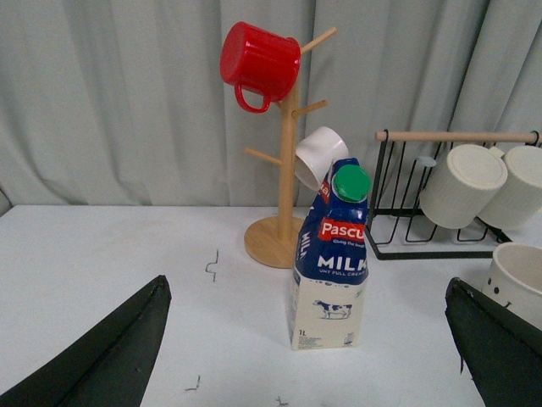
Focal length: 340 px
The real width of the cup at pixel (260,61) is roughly nine centimetres.
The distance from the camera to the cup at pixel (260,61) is thirty-six centimetres.
